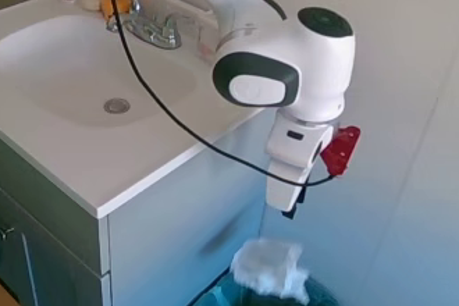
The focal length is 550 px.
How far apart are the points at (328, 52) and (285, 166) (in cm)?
16.0
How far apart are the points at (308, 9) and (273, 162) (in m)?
0.201
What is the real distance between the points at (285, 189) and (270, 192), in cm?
2.4
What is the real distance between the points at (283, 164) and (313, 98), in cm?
9.6
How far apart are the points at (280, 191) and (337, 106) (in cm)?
13.3
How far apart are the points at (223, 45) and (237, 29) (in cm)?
2.8
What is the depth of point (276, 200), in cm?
73.2
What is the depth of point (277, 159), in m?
0.715
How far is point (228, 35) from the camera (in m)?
0.695
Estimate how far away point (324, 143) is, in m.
0.718
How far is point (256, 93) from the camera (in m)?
0.671
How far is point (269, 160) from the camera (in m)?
0.718
